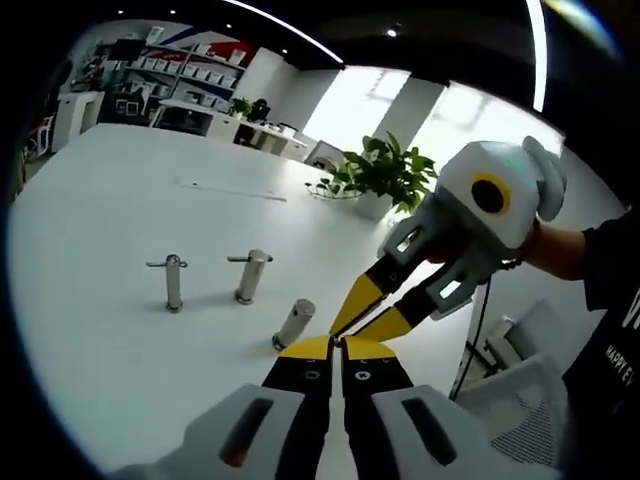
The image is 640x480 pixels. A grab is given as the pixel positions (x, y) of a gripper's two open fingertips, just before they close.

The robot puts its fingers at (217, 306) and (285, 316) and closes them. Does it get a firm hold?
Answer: No

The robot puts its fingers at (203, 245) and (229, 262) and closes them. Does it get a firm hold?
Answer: No

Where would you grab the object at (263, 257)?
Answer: [[214, 271], [273, 280]]

